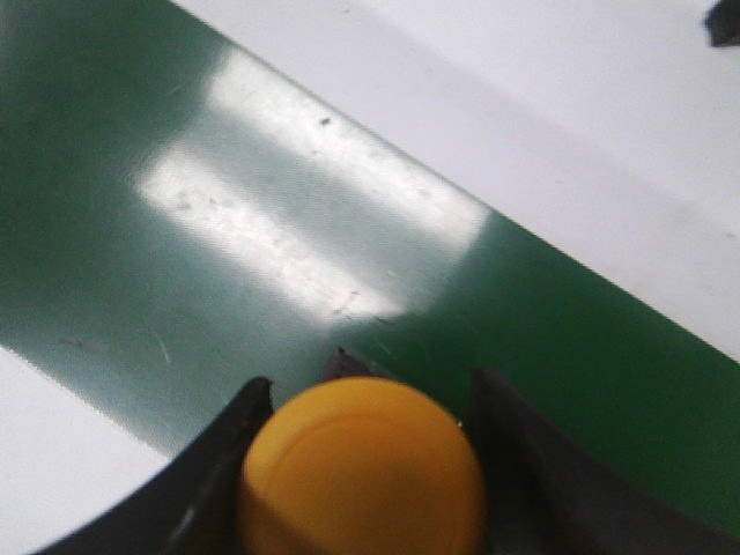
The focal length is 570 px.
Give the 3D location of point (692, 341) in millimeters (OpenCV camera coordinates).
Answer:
(117, 28, 207)

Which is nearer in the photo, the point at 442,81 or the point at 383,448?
the point at 383,448

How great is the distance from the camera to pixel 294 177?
0.217 metres

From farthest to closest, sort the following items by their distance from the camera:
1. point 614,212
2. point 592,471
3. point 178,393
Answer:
point 614,212 → point 178,393 → point 592,471

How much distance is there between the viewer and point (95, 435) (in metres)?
0.278

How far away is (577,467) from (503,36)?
0.265 meters

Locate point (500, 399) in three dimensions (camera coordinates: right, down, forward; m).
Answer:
(0.023, 0.023, 0.097)

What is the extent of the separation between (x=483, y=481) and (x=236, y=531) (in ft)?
0.104

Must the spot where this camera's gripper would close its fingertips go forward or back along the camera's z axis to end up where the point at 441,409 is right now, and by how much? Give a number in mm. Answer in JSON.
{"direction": "back", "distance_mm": 22}

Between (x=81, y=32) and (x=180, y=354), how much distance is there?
132 millimetres

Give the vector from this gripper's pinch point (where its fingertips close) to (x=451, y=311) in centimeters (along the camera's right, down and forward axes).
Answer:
(2.9, -1.4, 9.5)

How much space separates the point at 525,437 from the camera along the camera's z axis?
0.278ft

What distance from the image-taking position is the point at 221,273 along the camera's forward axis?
21.4cm

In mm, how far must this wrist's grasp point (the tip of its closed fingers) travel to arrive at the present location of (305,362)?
98

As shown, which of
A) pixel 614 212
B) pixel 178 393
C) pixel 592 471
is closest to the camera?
pixel 592 471

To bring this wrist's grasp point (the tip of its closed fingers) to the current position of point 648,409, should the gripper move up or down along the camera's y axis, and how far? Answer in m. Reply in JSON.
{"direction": "down", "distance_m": 0.020}

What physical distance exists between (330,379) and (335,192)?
0.229ft

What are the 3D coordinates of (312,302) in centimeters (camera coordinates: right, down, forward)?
(-2.0, 1.4, 21.3)

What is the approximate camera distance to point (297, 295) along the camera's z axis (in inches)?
8.39

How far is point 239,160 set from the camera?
0.219m

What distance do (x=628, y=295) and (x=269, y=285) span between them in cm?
13.2

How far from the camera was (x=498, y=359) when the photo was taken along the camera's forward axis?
0.687 feet

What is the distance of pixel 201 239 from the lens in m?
0.216

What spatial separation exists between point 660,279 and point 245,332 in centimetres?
20.3

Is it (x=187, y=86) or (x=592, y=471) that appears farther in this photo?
(x=187, y=86)

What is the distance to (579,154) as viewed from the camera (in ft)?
0.948

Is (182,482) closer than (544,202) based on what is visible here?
Yes
